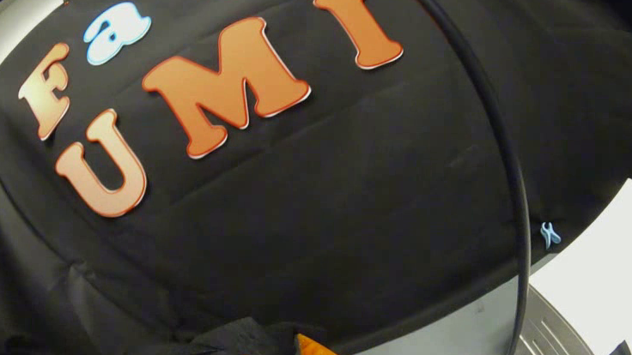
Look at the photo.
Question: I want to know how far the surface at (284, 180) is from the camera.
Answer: 75 cm.

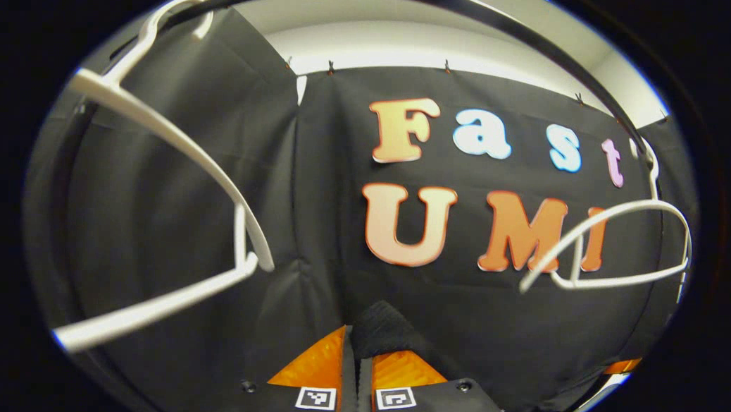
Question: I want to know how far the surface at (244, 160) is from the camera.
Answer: 62 cm.

